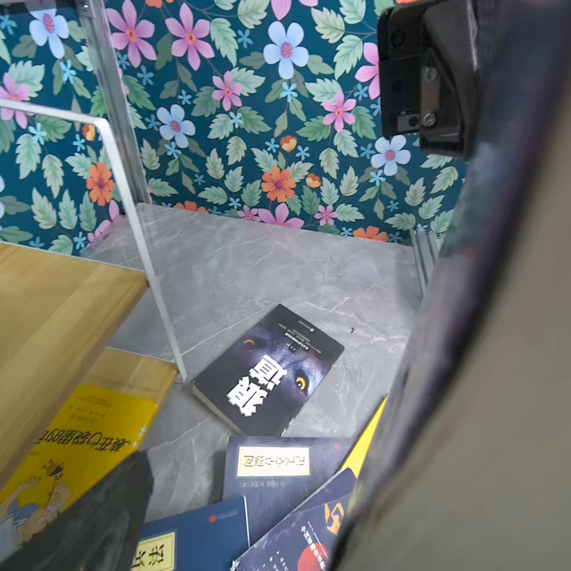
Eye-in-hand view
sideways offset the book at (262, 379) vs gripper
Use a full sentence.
The left-right offset of the book at (262, 379) with respect to the end effector is 77 millimetres to the left.

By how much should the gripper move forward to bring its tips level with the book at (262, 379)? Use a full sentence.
Along the gripper's pointing direction, the book at (262, 379) lies ahead of the fingertips by 320 millimetres.

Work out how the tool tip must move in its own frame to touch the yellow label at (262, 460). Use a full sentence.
The fingertips will meet the yellow label at (262, 460) after a gripper-frame move of 62 millimetres to the left, 276 millimetres down and 204 millimetres forward.

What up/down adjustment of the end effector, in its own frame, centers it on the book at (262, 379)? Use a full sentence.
The gripper's vertical error to the book at (262, 379), expressed in its own frame, is 255 millimetres down.

